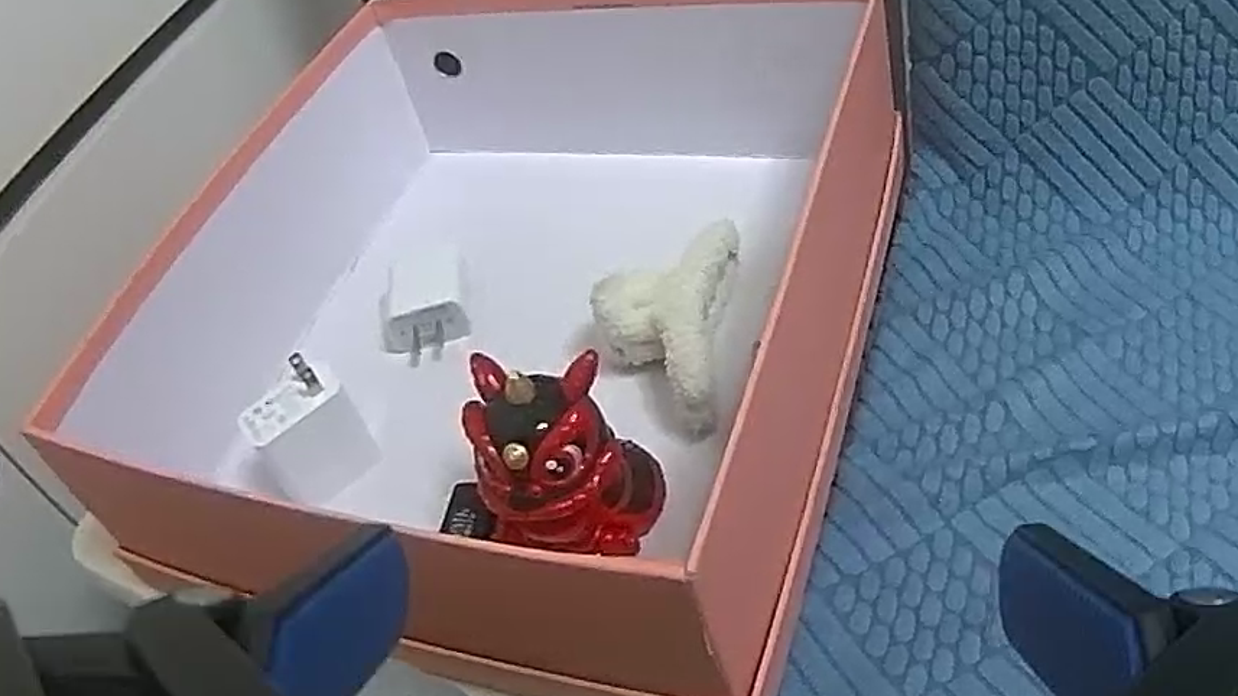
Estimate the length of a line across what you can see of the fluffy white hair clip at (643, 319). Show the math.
Physical span ~ 5.4 cm
Endpoints: (593, 313), (716, 329)
Span in pixels = sqrt((716 - 593)**2 + (329 - 313)**2) = 124 px
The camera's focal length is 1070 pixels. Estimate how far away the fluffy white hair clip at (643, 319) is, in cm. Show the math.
Distance from the camera = focal length * physical span / span in pixels = 1070 * 5.4 / 124 = 46.6 cm
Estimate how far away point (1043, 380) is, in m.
0.446
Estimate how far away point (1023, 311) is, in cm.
47.6
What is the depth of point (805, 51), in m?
0.514
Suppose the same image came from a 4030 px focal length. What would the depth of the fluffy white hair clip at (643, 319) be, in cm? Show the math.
Distance from the camera = focal length * physical span / span in pixels = 4030 * 5.4 / 124 = 175.5 cm
